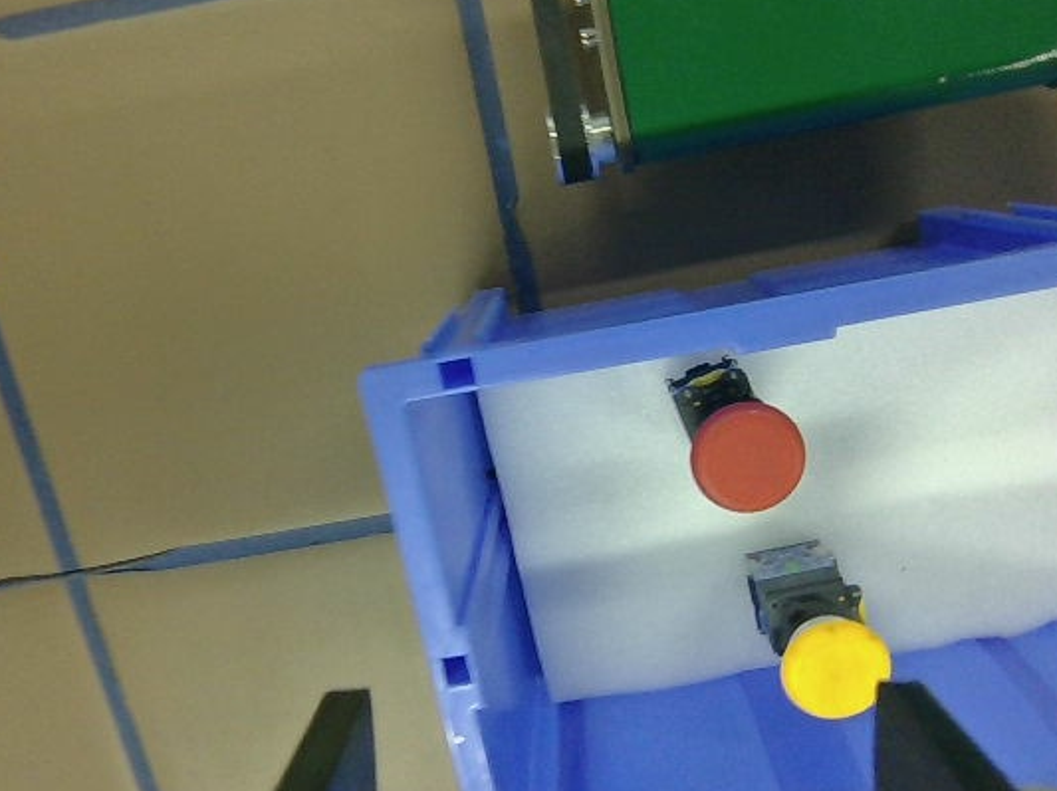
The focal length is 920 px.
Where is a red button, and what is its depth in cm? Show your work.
Position in the image: (748, 451)
Edge pixels: (691, 455), (804, 455)
Apparent span = 804 - 691 = 113 px
Real span ≈ 3.8 cm
Depth = focal length · real span / apparent span = 920 · 3.8 / 113 = 30.9 cm
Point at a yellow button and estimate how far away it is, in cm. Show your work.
Position in the image: (835, 661)
Edge pixels: (809, 712), (860, 622)
Apparent span = √((860 - 809)² + (712 - 622)²) = 103 px
Real span ≈ 3.7 cm
Depth = focal length · real span / apparent span = 920 · 3.7 / 103 = 33.0 cm
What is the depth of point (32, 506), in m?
0.430
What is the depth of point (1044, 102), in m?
0.378
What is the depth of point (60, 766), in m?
0.462
